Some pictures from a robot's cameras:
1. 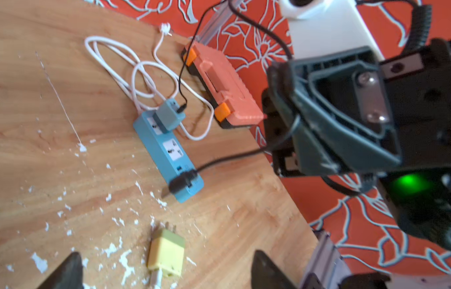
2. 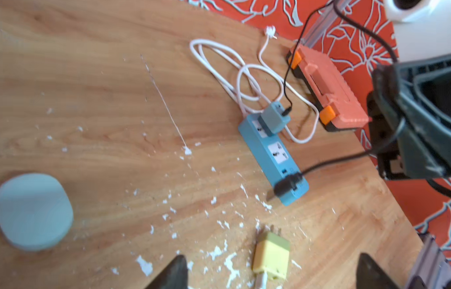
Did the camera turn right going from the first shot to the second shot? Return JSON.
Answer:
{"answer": "no"}
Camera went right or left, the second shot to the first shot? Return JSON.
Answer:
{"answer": "right"}
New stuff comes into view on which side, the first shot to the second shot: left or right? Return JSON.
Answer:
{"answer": "left"}
